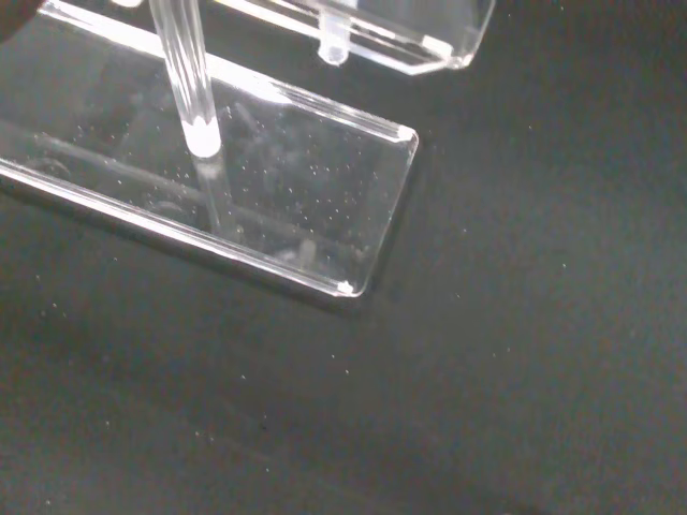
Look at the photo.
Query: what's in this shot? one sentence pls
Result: A clear plastic rectangular piece with raised edges and a clear post above it sits on a dark, speckled surface, with part of another clear plastic piece at the top of the frame.
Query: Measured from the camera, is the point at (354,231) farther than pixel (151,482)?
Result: Yes
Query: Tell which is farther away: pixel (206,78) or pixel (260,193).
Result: Pixel (260,193)
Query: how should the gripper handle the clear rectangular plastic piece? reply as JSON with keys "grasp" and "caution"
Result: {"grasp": "close gently on the raised edges", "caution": "use light force, the clear plastic could scratch or crack, and glare may make its edges hard to detect"}
